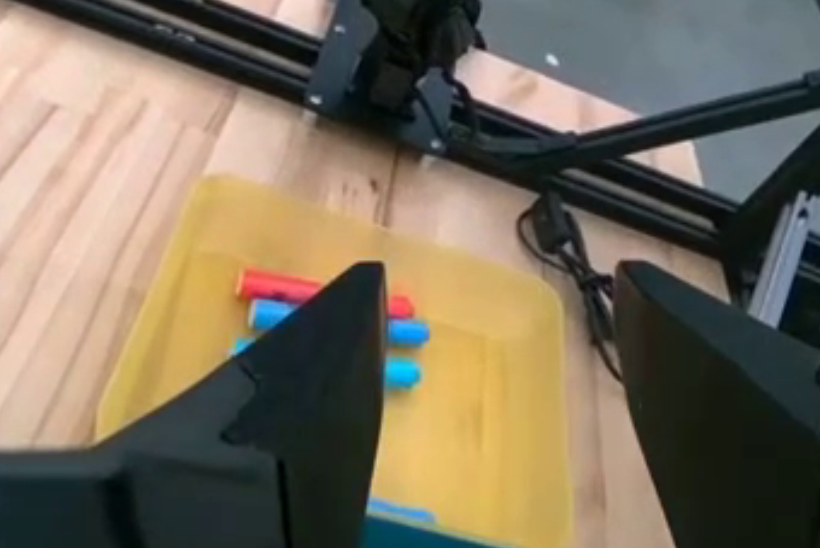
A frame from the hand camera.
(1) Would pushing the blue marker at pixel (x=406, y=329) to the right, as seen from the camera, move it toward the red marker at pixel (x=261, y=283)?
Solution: no
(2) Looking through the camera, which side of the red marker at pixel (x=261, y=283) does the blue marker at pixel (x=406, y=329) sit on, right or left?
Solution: right
